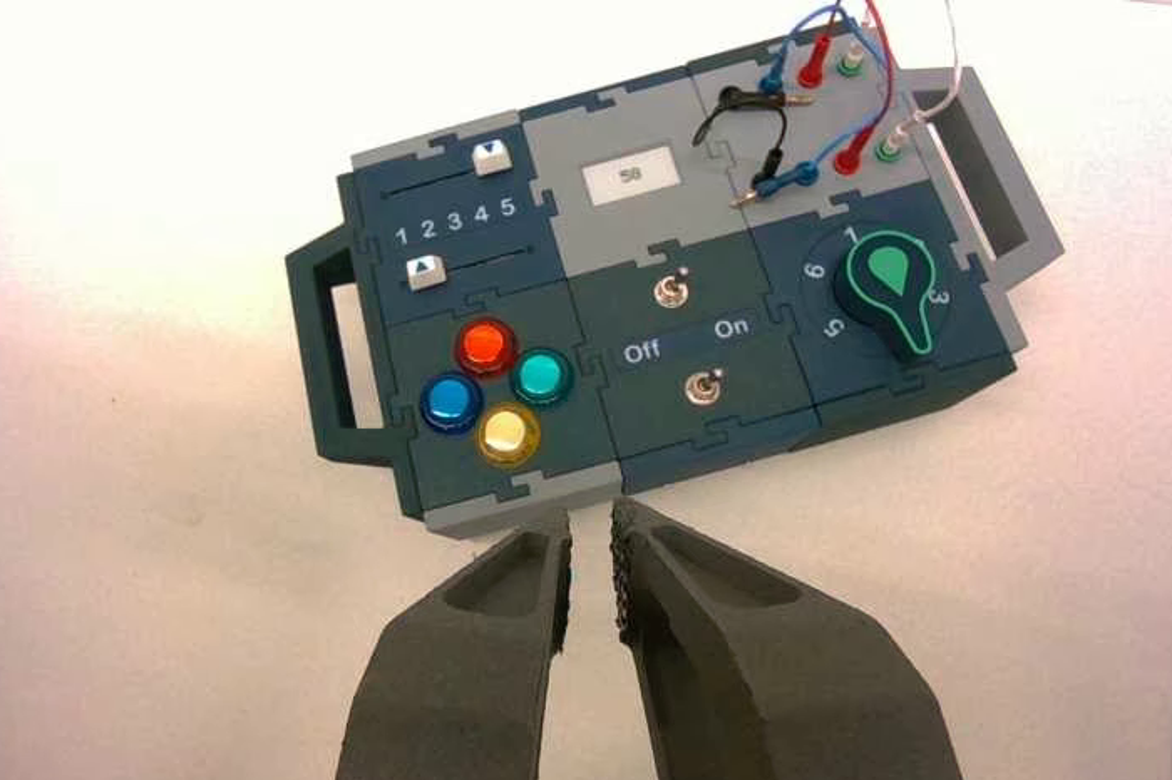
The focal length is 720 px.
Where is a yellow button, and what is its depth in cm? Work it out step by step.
Position in the image: (508, 434)
Endpoints: (508, 404), (508, 466)
Span in pixels = 466 - 404 = 62 px
True span: about 3.0 cm
Depth = focal length * true span / span in pixels = 720 * 3.0 / 62 = 34.8 cm
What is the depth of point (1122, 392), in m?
0.414
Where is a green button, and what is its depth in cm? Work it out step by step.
Position in the image: (541, 377)
Endpoints: (513, 377), (571, 377)
Span in pixels = 571 - 513 = 58 px
True span: about 2.9 cm
Depth = focal length * true span / span in pixels = 720 * 2.9 / 58 = 36.0 cm
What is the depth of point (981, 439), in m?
0.414
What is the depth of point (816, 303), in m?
0.357
